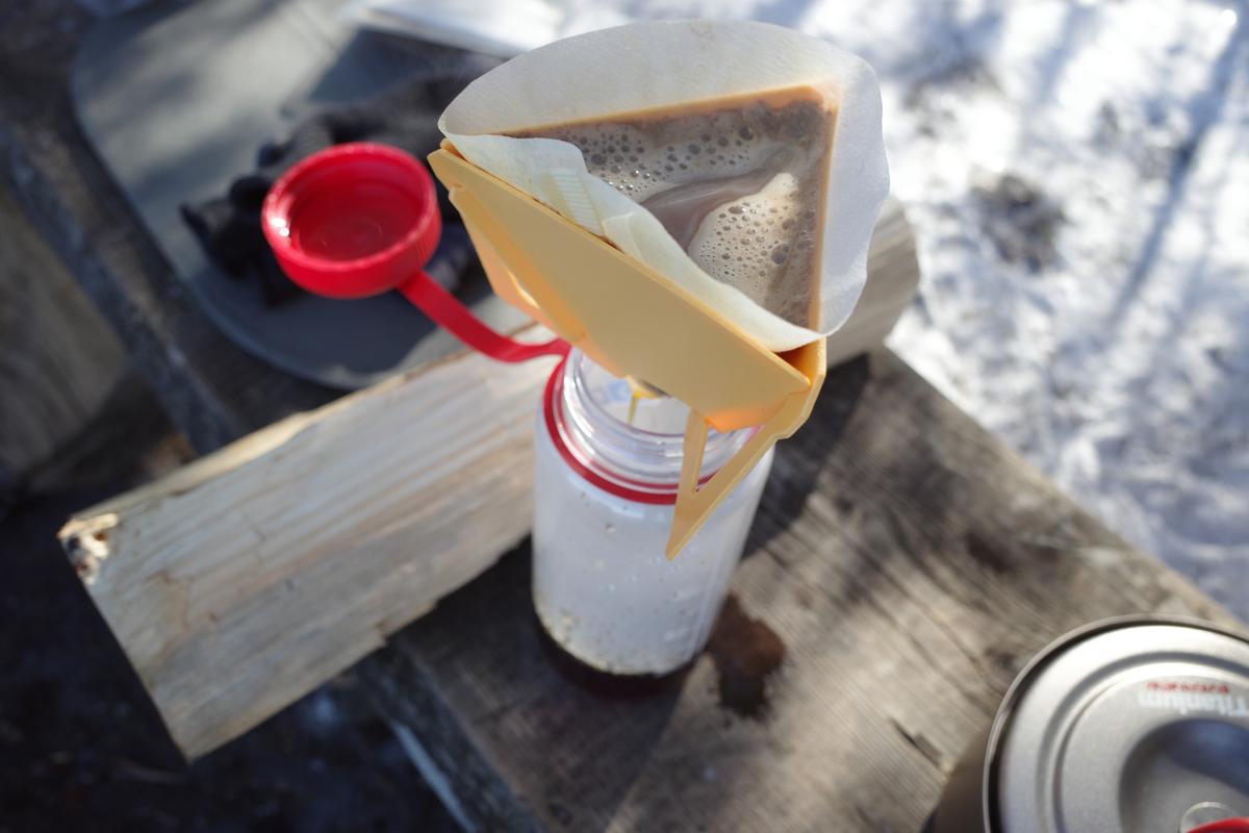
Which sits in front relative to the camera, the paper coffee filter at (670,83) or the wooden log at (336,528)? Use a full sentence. Of the paper coffee filter at (670,83) and the wooden log at (336,528), the lower depth value goes to the paper coffee filter.
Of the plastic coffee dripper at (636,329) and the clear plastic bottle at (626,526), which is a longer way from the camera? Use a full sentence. In this photo, of the plastic coffee dripper at (636,329) and the clear plastic bottle at (626,526), the more distant one is the clear plastic bottle.
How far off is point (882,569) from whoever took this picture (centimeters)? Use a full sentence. From where the picture was taken, point (882,569) is about 67.4 centimetres away.
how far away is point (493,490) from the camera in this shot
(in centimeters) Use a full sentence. The depth at point (493,490) is 63.7 centimetres.
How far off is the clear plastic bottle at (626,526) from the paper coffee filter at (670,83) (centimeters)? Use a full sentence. distance from the paper coffee filter at (670,83) to the clear plastic bottle at (626,526) is roughly 17.2 centimetres
